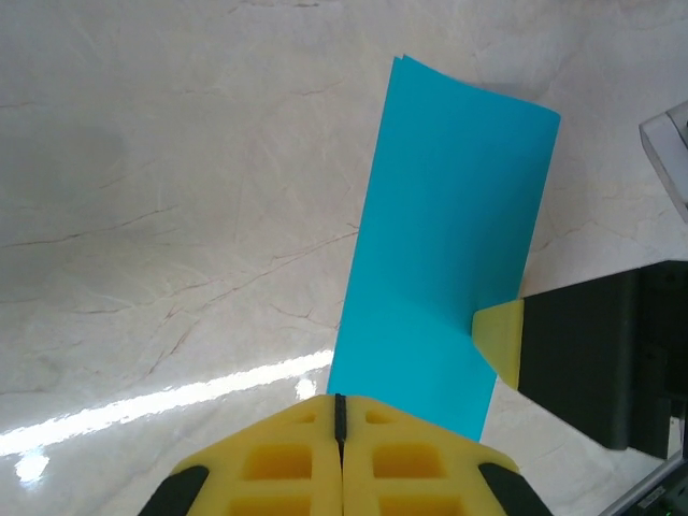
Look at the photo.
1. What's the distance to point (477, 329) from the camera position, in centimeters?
Its depth is about 19.3 centimeters.
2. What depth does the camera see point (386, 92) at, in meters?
Depth: 0.160 meters.
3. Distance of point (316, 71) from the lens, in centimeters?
Roughly 14.4 centimeters.
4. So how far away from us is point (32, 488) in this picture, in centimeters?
That's 12.2 centimeters.
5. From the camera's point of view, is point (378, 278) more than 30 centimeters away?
No.
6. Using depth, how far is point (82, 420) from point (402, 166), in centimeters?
They're about 14.1 centimeters apart.
